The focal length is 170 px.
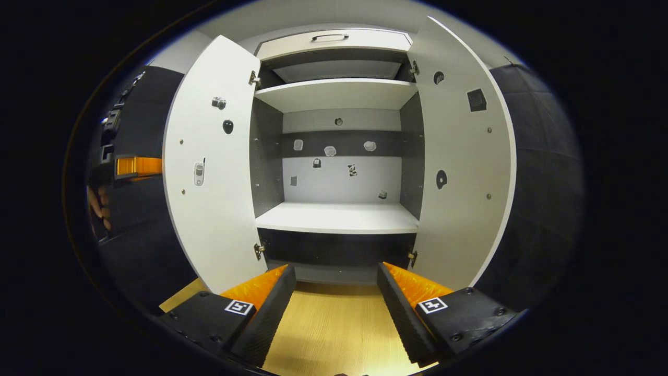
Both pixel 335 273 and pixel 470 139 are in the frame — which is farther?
pixel 335 273

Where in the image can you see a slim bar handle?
(329,36)

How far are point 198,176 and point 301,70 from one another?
1.987 feet

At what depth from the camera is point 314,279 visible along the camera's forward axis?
0.45 metres

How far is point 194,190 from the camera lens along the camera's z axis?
23.8 cm

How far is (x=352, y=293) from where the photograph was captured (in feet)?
1.59

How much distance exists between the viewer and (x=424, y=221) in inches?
13.99

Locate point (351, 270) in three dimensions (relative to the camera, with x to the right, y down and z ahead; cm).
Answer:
(5.3, 28.9, 49.1)

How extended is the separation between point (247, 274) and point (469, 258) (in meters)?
0.53

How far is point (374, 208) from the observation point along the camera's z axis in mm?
592

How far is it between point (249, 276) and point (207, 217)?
0.838ft

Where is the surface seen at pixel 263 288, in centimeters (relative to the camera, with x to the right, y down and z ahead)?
(-5.4, 8.2, 9.8)

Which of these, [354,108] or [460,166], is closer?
[460,166]

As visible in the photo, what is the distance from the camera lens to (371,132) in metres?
0.62

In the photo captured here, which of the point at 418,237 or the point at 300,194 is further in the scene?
the point at 300,194

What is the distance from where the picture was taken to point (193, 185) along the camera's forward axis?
0.772 feet

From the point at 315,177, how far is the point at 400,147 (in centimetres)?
37.3

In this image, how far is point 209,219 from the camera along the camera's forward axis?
0.906 ft
